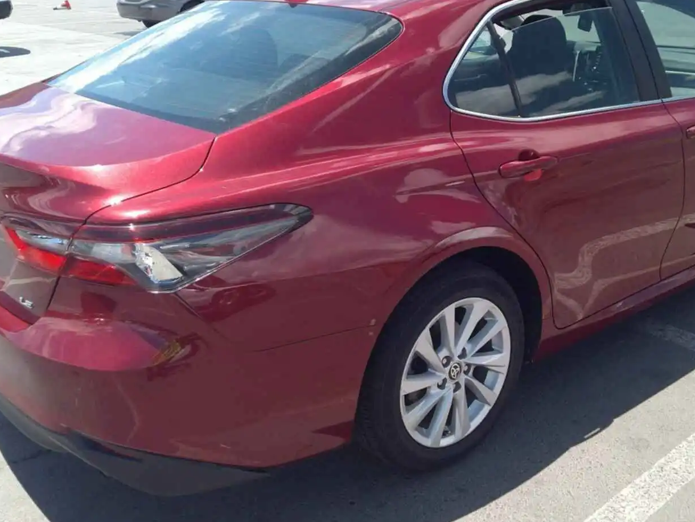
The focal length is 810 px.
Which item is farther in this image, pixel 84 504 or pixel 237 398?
pixel 84 504

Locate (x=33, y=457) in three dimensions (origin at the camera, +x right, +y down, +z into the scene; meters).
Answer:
(-1.16, 0.72, 3.13)

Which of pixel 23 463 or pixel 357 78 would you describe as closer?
pixel 357 78

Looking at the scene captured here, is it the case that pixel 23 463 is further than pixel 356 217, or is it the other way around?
pixel 23 463

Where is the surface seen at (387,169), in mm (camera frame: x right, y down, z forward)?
(123, -280, 2475)

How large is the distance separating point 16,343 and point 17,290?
0.16 m

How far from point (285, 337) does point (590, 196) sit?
54.5 inches

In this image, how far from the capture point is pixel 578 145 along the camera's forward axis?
297 cm

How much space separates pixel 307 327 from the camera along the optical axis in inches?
91.7

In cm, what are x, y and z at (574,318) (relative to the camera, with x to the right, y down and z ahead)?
(90, 23, 317)

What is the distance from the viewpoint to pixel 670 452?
2.98 metres

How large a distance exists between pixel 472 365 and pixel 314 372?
0.69 metres

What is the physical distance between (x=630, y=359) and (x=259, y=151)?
7.08 ft

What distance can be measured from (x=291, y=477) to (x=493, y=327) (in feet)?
2.97

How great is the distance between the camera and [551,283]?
2990 millimetres

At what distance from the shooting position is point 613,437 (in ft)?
10.1

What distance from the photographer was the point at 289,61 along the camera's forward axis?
2745 millimetres

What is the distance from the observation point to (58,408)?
2.32 m

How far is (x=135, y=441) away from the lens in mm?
2256

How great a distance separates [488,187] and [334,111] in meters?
0.59

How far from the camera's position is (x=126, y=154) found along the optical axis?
2366 mm
